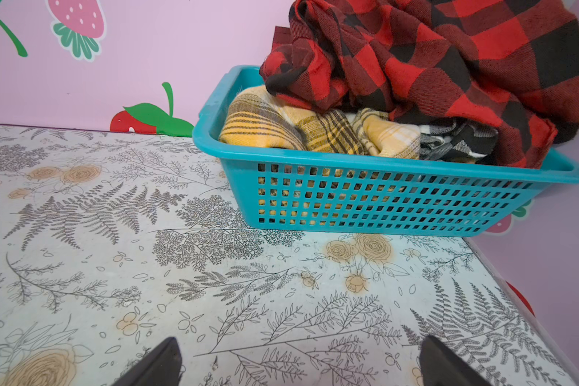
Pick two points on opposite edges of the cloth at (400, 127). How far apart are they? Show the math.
True size ≈ 23.6 cm
Opposite edges: (227, 113), (497, 135)
Apparent size = sqrt((497 - 227)^2 + (135 - 113)^2) = 271 px
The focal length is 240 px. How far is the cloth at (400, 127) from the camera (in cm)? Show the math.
Depth = focal length * true size / apparent size = 240 * 23.6 / 271 = 20.9 cm
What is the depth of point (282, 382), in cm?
16.6
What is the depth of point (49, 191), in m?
0.276
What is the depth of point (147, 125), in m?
0.434
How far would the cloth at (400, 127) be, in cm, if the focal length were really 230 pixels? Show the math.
Depth = focal length * true size / apparent size = 230 * 23.6 / 271 = 20.0 cm
